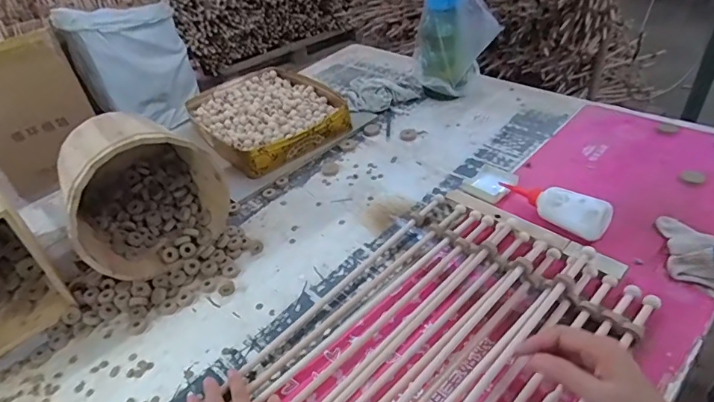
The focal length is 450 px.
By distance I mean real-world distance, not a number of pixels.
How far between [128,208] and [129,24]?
1.599 m

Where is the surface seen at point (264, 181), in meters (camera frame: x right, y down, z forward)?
(-0.185, -0.038, 0.908)

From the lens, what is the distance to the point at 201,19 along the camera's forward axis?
7.648 feet

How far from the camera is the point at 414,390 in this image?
53.8cm

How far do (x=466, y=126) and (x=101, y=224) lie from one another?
721 mm

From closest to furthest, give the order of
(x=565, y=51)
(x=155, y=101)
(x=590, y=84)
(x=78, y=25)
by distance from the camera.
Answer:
(x=565, y=51), (x=590, y=84), (x=78, y=25), (x=155, y=101)

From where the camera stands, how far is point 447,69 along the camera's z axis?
102.0 centimetres

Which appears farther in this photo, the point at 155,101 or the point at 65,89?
the point at 155,101

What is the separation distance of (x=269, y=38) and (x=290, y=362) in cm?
245.2

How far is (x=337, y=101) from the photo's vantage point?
103.8 cm

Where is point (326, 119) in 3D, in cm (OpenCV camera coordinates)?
(-6.2, -16.7, 93.3)

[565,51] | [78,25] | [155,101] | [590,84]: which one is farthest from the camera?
[155,101]

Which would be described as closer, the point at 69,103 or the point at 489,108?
the point at 489,108

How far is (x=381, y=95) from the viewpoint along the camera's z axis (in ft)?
3.500

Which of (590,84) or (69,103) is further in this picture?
(69,103)

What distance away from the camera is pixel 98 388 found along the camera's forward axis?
0.592 meters

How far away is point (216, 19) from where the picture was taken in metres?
2.388

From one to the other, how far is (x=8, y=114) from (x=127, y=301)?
5.452ft

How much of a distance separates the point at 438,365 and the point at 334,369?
129mm

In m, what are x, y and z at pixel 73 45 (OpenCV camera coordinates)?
(-1.237, -0.676, 1.979)

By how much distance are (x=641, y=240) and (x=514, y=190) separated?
0.710 feet

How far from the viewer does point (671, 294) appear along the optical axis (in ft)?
1.954

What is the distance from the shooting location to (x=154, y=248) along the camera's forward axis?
769 millimetres
